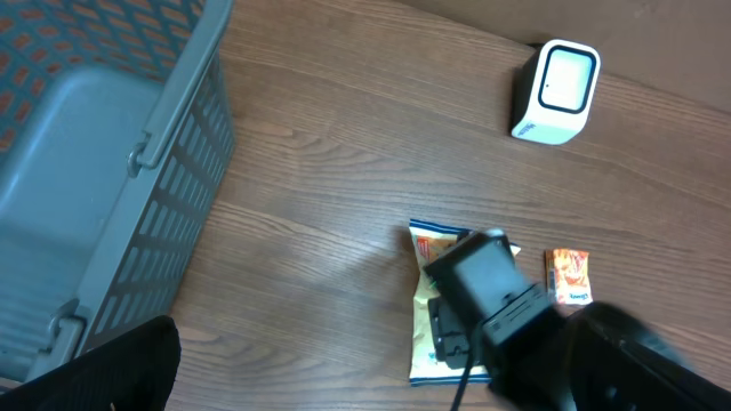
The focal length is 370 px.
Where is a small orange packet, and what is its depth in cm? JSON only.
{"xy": [567, 262], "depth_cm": 51.1}
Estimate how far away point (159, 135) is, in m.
0.23
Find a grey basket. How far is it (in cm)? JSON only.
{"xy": [118, 127], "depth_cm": 47.3}
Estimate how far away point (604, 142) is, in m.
0.59
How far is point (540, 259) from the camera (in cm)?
53.7
